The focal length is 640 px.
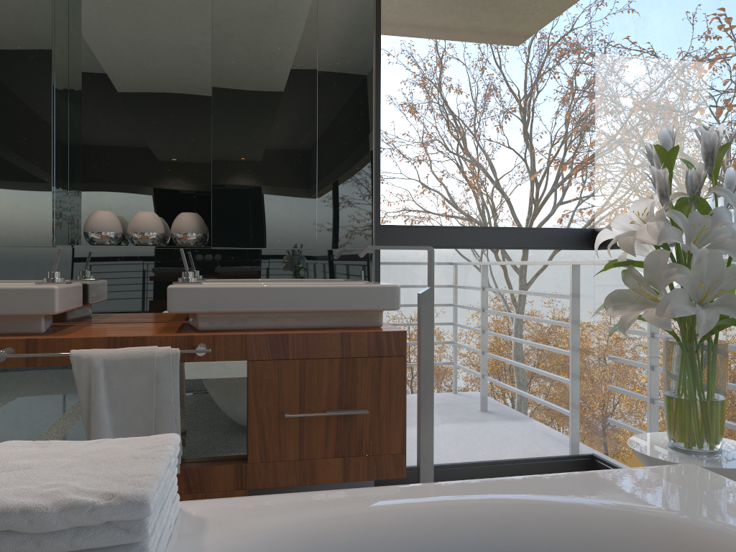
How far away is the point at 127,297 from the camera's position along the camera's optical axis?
7.62ft

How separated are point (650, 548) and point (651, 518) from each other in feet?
0.18

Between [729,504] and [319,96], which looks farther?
[319,96]

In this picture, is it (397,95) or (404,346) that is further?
(397,95)

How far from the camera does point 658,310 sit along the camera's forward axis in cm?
141

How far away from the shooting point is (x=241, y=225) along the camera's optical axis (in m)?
2.39

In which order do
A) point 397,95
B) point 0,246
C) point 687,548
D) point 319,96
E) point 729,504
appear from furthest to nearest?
1. point 397,95
2. point 319,96
3. point 0,246
4. point 729,504
5. point 687,548

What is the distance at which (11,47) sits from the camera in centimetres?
222

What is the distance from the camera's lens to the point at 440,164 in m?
5.16

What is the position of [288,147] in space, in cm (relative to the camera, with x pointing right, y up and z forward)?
(-30, 46, 243)

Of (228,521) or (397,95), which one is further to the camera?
(397,95)

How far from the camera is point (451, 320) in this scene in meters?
5.11

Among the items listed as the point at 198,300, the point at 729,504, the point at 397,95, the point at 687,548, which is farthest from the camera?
the point at 397,95

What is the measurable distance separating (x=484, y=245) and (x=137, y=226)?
4.50ft

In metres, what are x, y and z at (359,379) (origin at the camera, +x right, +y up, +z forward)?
(-0.03, -0.35, 2.04)

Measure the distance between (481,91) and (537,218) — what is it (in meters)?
1.15

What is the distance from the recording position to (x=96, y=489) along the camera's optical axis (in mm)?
813

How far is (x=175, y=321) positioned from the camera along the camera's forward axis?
93.0 inches

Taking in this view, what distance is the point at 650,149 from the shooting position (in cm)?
160

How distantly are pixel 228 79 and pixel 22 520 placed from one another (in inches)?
75.4

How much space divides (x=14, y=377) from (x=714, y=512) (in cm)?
180

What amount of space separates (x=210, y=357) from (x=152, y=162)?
1003 mm

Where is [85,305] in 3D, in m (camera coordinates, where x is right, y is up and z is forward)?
(-1.02, -0.13, 2.29)
